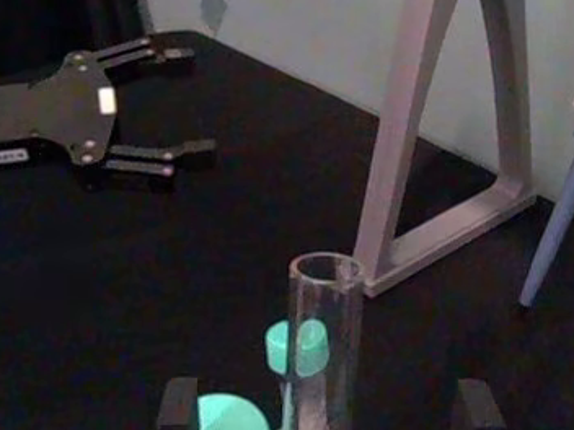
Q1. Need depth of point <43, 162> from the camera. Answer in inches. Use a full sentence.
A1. Measured from the camera, point <43, 162> is 14.2 in away.

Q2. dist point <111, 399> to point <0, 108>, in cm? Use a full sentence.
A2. The straight-line distance between point <111, 399> and point <0, 108> is 17.1 cm.

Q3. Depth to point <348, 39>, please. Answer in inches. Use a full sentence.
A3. From the lens, point <348, 39> is about 24.1 in away.

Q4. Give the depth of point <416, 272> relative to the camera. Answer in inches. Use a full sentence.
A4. Relative to the camera, point <416, 272> sits at a depth of 16.7 in.

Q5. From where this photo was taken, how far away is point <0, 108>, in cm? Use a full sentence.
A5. Point <0, 108> has a depth from the camera of 35.1 cm.

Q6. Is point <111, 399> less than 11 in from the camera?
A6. No

